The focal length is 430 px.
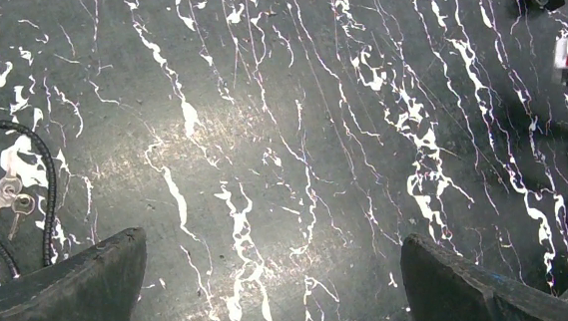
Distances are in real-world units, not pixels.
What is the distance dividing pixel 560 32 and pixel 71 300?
0.647m

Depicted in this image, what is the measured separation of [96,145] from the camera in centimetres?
32.4

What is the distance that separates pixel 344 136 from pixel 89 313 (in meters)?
0.333

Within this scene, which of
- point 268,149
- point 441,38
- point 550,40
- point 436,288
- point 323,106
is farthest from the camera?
point 550,40

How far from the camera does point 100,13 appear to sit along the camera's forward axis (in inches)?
13.32

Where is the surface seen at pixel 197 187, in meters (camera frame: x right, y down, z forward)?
(-0.071, 0.023, 0.350)

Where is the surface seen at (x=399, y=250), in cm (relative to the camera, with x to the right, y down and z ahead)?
(11.4, 8.9, 42.2)

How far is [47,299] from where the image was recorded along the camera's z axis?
0.279 ft

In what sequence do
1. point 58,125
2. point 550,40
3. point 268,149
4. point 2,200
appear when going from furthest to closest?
1. point 550,40
2. point 268,149
3. point 58,125
4. point 2,200

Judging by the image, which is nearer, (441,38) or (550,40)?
(441,38)

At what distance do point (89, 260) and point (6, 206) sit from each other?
9.31 inches

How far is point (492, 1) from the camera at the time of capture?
517mm

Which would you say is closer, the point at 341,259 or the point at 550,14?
the point at 341,259

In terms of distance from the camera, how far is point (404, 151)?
439 millimetres

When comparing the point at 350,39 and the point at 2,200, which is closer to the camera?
the point at 2,200

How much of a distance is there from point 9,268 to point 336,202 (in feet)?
0.873

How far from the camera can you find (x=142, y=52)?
1.140 ft

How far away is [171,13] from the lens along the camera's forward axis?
0.361m

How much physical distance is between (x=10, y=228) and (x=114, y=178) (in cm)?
7.7

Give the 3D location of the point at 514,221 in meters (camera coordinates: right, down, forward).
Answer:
(0.264, 0.070, 0.490)

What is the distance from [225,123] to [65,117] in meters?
0.122

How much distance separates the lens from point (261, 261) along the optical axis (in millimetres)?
364

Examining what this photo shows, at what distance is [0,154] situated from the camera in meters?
0.298
